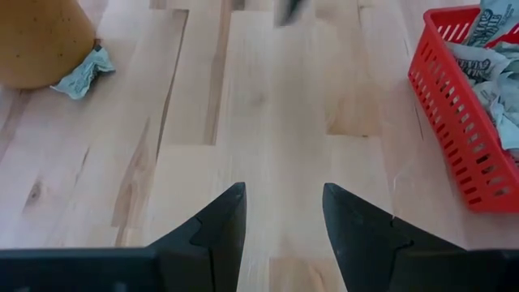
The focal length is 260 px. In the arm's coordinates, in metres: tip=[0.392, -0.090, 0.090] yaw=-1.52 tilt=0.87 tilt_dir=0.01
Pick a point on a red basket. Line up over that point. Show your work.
Red basket: at (482, 165)
Going straight down, the gripper lands at: (272, 233)
Error right in the image ≈ 0.130 m
Error up in the image ≈ 0.033 m
Image right, in the arm's axes = (cos(yaw), sin(yaw)) = (cos(-1.52), sin(-1.52)) = (0.051, -0.999)
Image up, in the arm's axes = (-sin(yaw), cos(yaw)) = (0.999, 0.051)
Move = error right · image right + error up · image up = 0.130 · (0.051, -0.999) + 0.033 · (0.999, 0.051) = (0.040, -0.128) m
Goal = tip + move = (0.392, -0.090) + (0.040, -0.128) = (0.432, -0.218) m
Distance to move = √(0.040² + (-0.128)²) = 0.134 m
Lined up already (within 0.02 m)? 0.134 ≥ 0.02, so no
